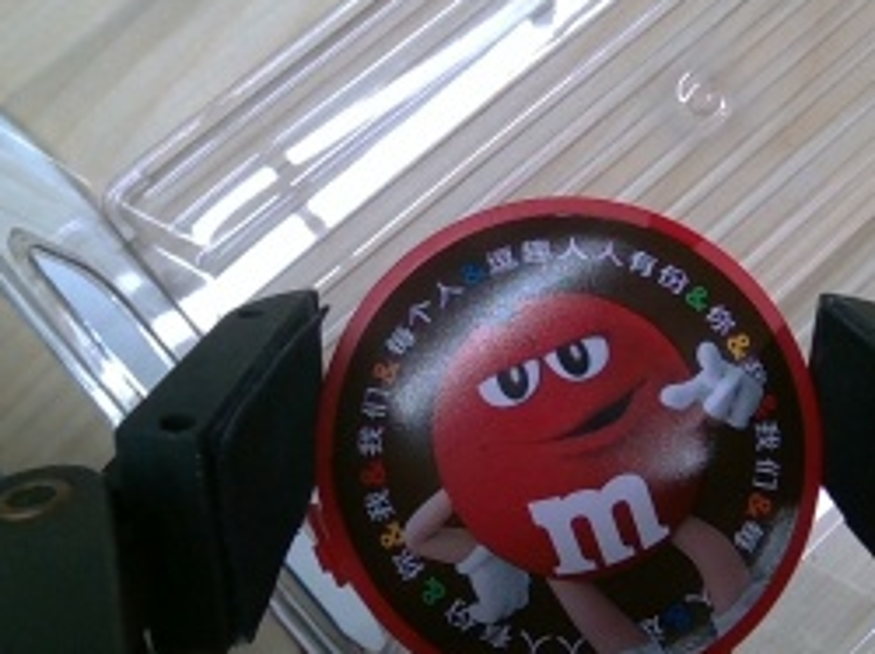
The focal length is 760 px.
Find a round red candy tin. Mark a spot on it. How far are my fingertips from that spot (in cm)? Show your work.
Where the fingertips would meet: at (585, 360), depth ≈ 11.2 cm
Round red candy tin: at (565, 431), depth ≈ 8.6 cm
Ahead = object depth - fingertip depth = 8.6 - 11.2 = -2.6 cm
Right of the fingertips ≈ -0.5 cm
Down from the fingertips ≈ 0.8 cm
Distance = sqrt(ahead^2 + right^2 + down^2) = sqrt((-2.6)^2 + (-0.5)^2 + 0.8^2) = 2.8 cm
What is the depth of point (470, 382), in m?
0.087
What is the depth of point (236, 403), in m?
0.075
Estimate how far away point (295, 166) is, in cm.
18.5
